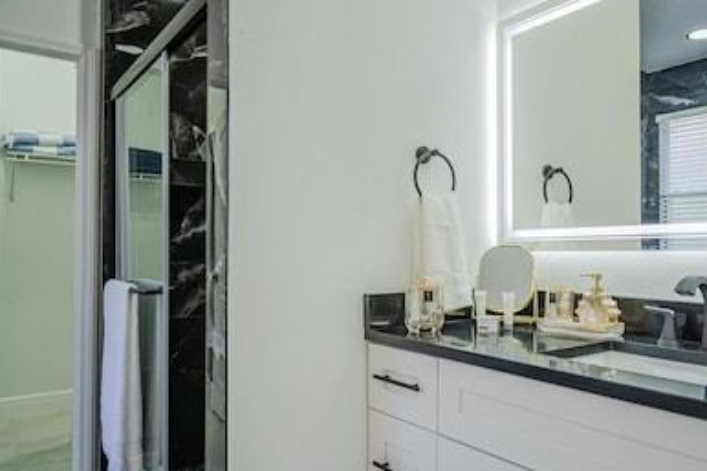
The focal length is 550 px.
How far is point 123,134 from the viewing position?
2404mm

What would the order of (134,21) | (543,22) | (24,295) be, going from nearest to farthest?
(543,22)
(134,21)
(24,295)

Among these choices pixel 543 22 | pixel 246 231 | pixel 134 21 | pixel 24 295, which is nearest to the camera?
pixel 246 231

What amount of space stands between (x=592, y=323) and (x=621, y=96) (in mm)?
708

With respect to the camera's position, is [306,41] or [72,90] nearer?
[306,41]

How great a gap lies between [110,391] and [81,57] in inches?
59.0

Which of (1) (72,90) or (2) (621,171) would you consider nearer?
(2) (621,171)

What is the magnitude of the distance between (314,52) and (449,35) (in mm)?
561

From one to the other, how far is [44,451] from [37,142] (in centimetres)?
205

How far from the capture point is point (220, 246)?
57.0 inches

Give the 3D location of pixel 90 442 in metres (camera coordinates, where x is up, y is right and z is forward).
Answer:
(-0.93, -1.16, 2.62)

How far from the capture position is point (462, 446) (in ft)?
4.39

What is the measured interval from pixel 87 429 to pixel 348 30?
6.92 feet

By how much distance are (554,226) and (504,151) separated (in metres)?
0.34

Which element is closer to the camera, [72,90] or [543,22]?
[543,22]

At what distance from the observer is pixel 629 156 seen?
162 centimetres

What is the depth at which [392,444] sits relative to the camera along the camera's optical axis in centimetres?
156

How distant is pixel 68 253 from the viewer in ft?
13.7

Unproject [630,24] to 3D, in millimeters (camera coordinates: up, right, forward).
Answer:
(647, 856, 1622)

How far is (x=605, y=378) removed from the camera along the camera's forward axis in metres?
1.02

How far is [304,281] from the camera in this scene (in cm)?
155

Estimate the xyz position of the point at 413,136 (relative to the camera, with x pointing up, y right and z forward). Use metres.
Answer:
(0.32, 0.20, 1.77)

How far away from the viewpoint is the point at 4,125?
410 cm
